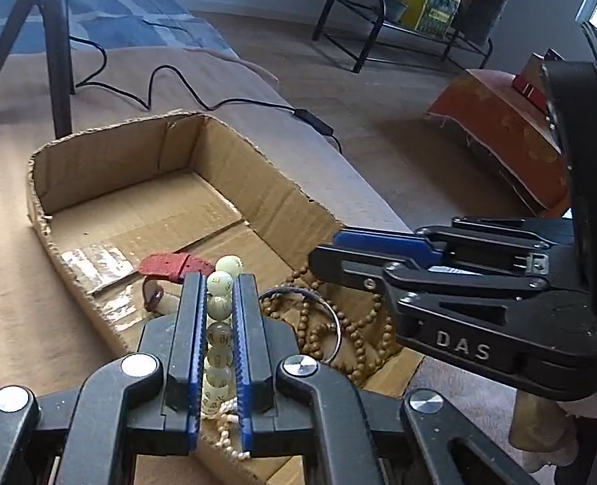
- What distance separates the point at (x=217, y=178) from the camera (cm)? Answer in JSON.
- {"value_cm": 34.9}
- Which is closer: the point at (x=271, y=83), the point at (x=210, y=162)? Answer in JSON.
- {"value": "point at (x=210, y=162)"}
- By how much does the camera's distance to the point at (x=107, y=133) exceed its distance to the point at (x=543, y=297) (cm)? Answer in JSON.
- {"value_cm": 13.7}
- The point at (x=217, y=178) and the point at (x=107, y=133): distance (cm)? Answer in JSON.
- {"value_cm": 10.9}
- Between the point at (x=271, y=83) and the point at (x=203, y=35), what's the distance (cm)? Answer in JSON.
- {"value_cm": 16.9}
